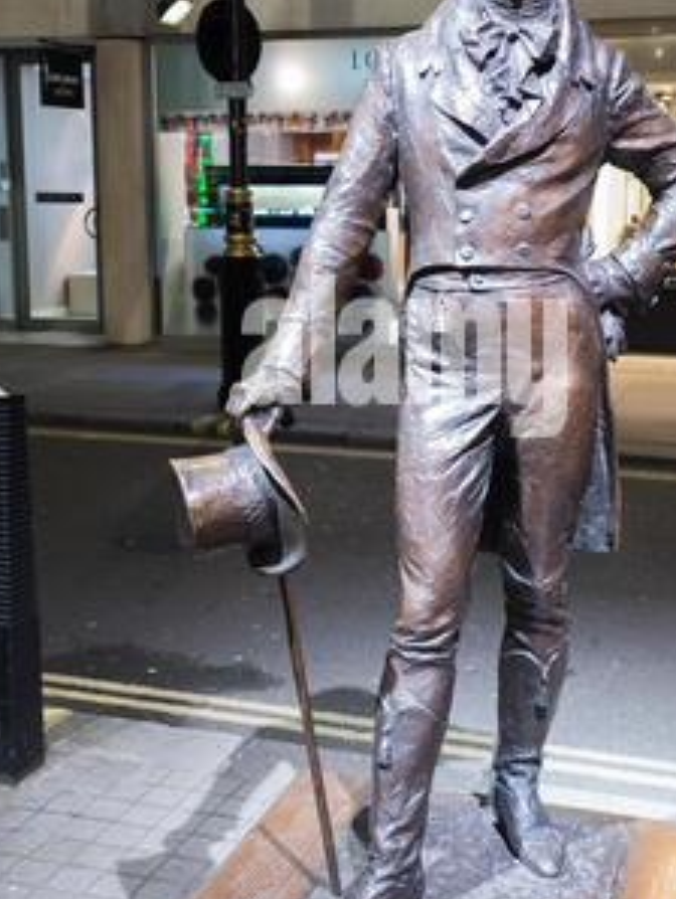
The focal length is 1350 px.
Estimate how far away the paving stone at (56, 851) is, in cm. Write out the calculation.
Edges: (34, 848), (82, 855)
Actual span ~ 15.1 cm
Span in the image = sqrt((82 - 34)**2 + (855 - 848)**2) = 49 px
Depth = focal length * actual span / span in the image = 1350 * 15.1 / 49 = 416.0 cm
